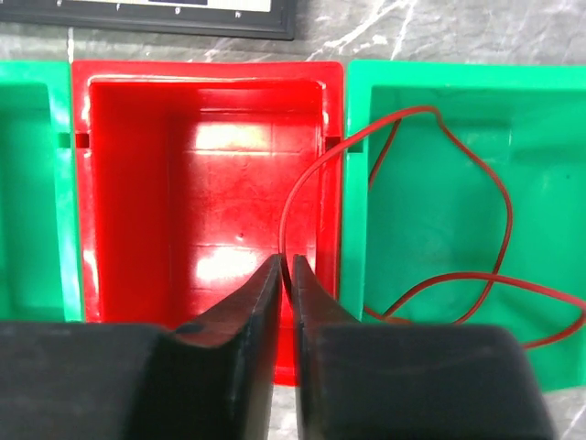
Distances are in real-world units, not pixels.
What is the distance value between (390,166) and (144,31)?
0.17 m

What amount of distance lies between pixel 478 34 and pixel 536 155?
0.08m

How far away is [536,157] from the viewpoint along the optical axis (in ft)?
0.69

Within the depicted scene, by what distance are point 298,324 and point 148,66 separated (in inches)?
5.25

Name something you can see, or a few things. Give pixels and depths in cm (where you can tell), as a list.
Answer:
- red bin (184,211): 24.0 cm
- thin red wire (507,199)

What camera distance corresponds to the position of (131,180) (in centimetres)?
19.1

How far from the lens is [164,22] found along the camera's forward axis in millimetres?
208

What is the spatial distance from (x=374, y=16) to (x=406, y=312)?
0.19 metres

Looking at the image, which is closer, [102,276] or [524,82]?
[524,82]

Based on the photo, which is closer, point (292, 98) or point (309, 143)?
point (292, 98)

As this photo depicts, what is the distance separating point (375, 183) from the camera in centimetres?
23.2

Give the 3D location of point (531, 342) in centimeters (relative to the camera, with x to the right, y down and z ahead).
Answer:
(13.6, 7.3, 20.9)

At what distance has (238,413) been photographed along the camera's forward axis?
66 millimetres

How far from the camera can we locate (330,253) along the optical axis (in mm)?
163

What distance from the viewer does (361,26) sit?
22.2cm

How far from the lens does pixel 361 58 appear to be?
22.4 cm

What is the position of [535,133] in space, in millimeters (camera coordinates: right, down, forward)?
(135, -49, 204)

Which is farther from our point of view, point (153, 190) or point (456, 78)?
point (153, 190)
